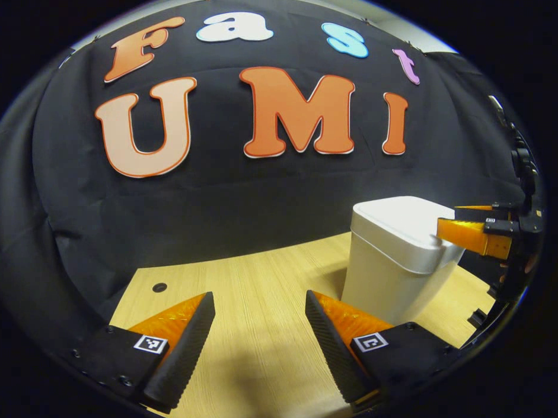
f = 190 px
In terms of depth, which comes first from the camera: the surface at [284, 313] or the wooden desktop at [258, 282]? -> surface at [284, 313]
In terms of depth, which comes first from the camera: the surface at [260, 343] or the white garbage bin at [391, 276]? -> white garbage bin at [391, 276]
